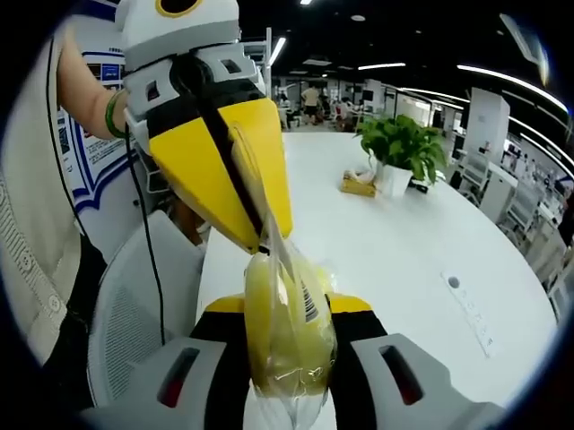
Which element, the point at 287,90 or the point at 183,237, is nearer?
the point at 183,237

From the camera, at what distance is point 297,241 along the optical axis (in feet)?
1.589

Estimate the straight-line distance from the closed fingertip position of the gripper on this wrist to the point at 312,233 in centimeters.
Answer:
38.6

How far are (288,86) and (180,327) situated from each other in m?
6.291

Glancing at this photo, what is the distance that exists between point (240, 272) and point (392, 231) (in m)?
0.436

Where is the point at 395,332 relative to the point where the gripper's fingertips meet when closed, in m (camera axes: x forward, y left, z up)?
(0.131, -0.188, -0.171)

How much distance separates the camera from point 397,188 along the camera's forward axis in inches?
25.16

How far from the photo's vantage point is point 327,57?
13.248ft

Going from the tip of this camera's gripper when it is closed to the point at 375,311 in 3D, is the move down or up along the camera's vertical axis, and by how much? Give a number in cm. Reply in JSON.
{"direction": "down", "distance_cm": 14.0}

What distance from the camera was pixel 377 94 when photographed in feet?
15.317

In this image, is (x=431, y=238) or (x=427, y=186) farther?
(x=427, y=186)

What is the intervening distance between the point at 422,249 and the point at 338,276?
0.278m

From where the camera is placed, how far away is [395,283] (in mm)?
356

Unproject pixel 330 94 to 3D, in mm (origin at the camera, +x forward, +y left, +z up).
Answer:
(5104, -1345, 3761)

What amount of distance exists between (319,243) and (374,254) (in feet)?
0.477

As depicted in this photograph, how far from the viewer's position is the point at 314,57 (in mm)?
4135

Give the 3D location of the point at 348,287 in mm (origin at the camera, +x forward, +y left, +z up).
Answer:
(362, -126, -158)

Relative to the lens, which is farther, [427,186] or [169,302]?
[427,186]

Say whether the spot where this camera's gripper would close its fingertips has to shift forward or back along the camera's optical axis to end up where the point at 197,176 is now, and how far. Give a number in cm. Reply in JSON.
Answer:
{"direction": "back", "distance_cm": 7.7}

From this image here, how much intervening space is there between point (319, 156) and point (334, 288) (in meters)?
0.860

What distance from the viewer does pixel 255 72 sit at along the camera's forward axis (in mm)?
74

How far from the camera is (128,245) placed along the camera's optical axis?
0.823 ft

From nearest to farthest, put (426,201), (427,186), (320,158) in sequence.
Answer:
1. (426,201)
2. (427,186)
3. (320,158)

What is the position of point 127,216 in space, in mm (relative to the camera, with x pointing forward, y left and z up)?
(1397, 1615, -44)

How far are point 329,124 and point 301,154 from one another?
4.887 m

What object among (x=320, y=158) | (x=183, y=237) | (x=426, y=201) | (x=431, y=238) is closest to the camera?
(x=183, y=237)

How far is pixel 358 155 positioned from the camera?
1.103 m
